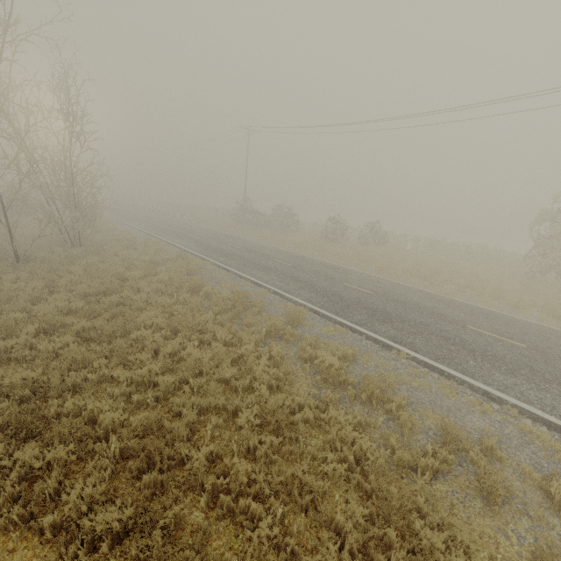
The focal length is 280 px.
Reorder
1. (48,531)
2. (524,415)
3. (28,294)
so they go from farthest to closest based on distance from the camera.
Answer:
(28,294) → (524,415) → (48,531)

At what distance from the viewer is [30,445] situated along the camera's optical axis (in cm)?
479

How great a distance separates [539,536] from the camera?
420cm

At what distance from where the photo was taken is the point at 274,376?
23.5 feet

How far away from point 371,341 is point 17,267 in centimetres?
1705

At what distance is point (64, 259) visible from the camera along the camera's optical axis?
585 inches

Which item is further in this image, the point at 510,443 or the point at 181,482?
the point at 510,443

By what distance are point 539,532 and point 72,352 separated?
31.6 feet

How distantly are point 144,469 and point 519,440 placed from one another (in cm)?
742

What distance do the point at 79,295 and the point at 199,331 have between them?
17.3 feet

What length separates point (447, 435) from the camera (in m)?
5.52

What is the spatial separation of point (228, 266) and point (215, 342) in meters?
8.38

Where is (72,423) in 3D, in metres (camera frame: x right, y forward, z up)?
(-3.78, 5.09, -2.60)

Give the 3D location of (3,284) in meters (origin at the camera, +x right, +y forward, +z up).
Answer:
(-11.02, 11.18, -0.16)

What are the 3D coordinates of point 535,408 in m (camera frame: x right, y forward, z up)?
(6.03, 6.64, -3.04)

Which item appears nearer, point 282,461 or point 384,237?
point 282,461

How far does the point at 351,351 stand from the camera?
832 cm

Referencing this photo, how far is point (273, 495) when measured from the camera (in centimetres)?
436

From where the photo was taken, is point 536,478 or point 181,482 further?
point 536,478

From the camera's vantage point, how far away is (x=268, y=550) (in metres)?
3.92

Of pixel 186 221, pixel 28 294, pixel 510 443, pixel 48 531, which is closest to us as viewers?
pixel 48 531

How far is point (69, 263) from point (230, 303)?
903 centimetres

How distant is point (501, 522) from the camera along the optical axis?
4.36 meters
